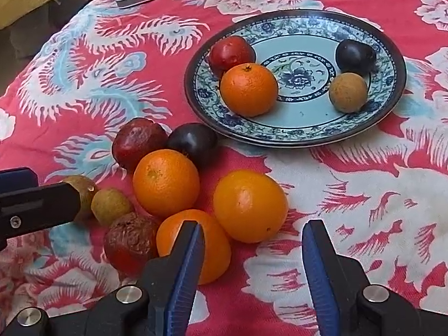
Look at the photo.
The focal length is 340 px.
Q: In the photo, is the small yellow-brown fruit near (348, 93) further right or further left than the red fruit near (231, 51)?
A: Right
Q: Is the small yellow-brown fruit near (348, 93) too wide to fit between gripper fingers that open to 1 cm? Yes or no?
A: Yes
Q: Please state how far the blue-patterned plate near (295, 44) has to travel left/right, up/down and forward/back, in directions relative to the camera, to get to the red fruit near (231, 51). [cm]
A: Left 4.7 cm, then down 1.7 cm, then back 4.0 cm
